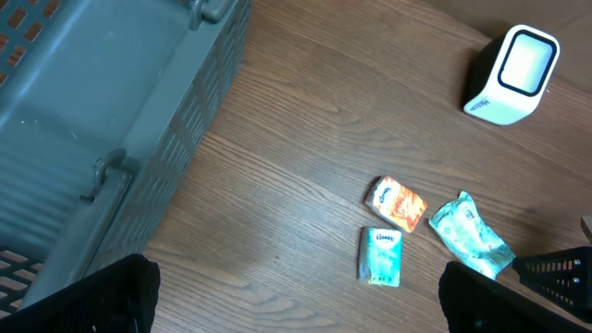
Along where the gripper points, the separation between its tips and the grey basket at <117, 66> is 34.1 cm.
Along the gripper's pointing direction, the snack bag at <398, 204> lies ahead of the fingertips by 28.5 cm.
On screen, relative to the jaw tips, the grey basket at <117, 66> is higher.
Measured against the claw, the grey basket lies left.
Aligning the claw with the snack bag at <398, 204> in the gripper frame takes 14.1 cm to the right and 16.0 cm down.
